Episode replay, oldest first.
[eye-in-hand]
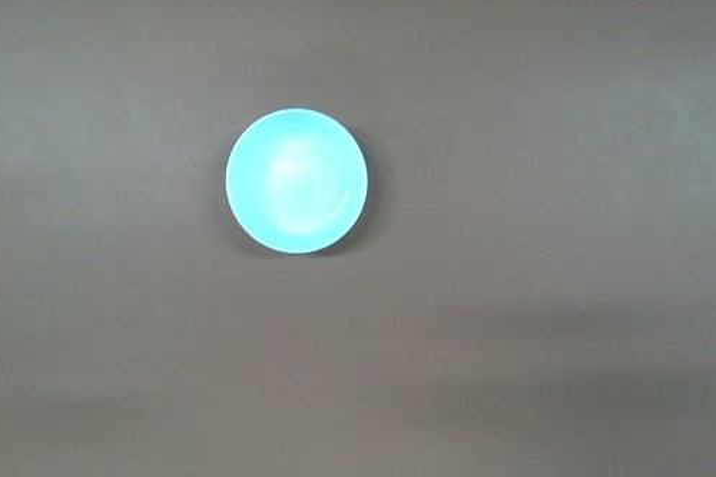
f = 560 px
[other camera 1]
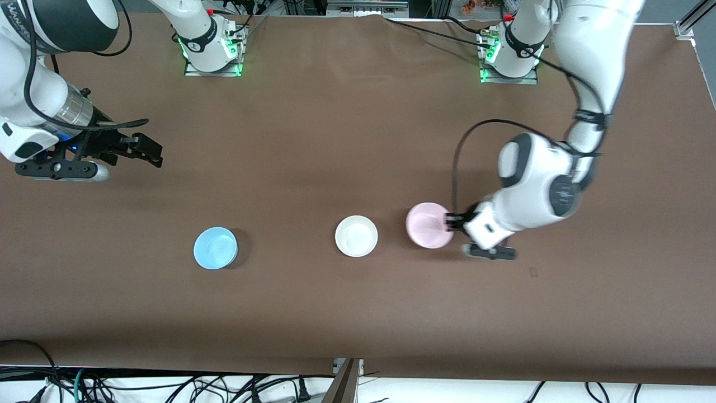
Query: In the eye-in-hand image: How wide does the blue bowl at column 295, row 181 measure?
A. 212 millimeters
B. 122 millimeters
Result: B.
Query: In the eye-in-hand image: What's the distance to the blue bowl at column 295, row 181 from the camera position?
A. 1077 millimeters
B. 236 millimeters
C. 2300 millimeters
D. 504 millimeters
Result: D.
